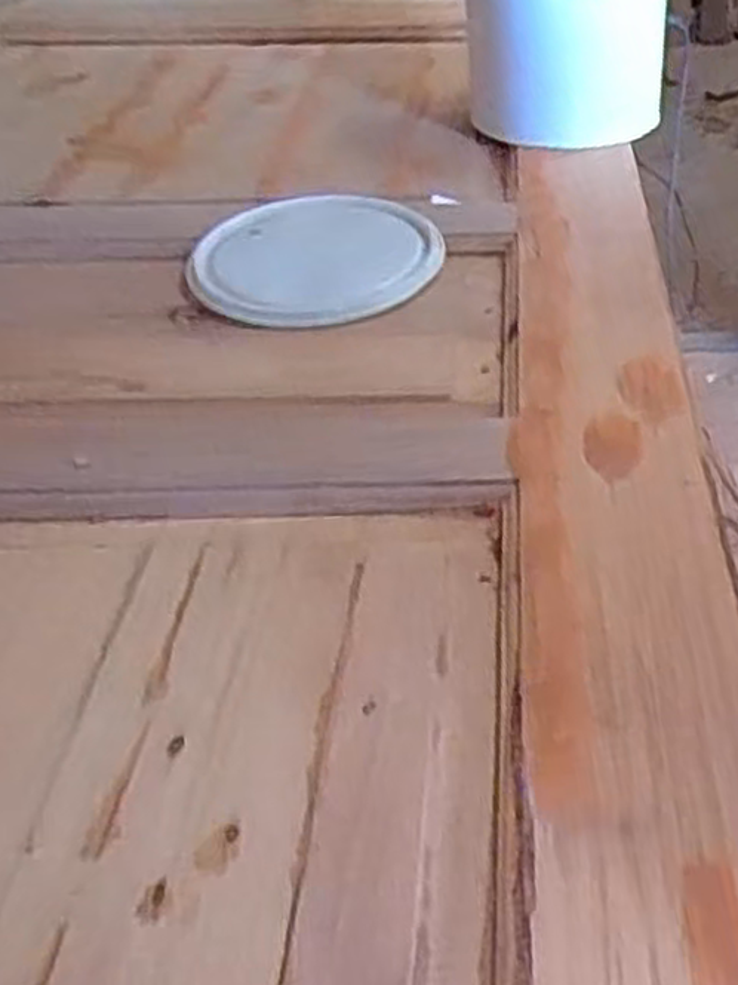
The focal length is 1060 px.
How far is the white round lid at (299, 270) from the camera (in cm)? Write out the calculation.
Opposite edges: (184, 269), (446, 256)
Actual size: about 18.7 cm
Size in the image = sqrt((446 - 184)^2 + (269 - 256)^2) = 262 px
Depth = focal length * actual size / size in the image = 1060 * 18.7 / 262 = 75.7 cm
